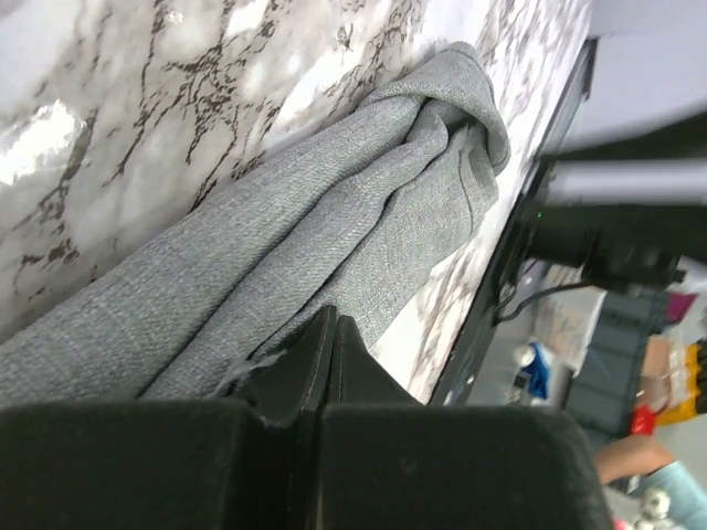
[request] depth of the spot at pixel (426, 28) relative to the spot at pixel (239, 260), how much more
Report lengths in cm.
[reply] Close to 6.7 cm.
[request] depth of the spot at pixel (519, 253) relative to the spot at pixel (147, 33), how much more
Report lengths in cm.
[reply] Close to 39.0 cm.
[request] The spot at pixel (426, 28) to the spot at pixel (180, 101), how far (cm)?
[reply] I get 12.4 cm.
[request] Taking depth into account, what's the distance between the spot at pixel (147, 33) and the spot at pixel (404, 396) (cm)?
[reply] Straight line: 8.3 cm.
[request] Find the real distance, not the image one, between the spot at pixel (390, 393) and the spot at pixel (239, 260). Report lengths in cm.
[reply] 5.1 cm or so.
[request] What is the depth value of the spot at pixel (390, 393) (cm)?
[reply] 8.1 cm, roughly.
[request] Work out how far the spot at pixel (180, 101) is from the camera's viewpoint. Report lengths in cm.
[reply] That's 9.0 cm.
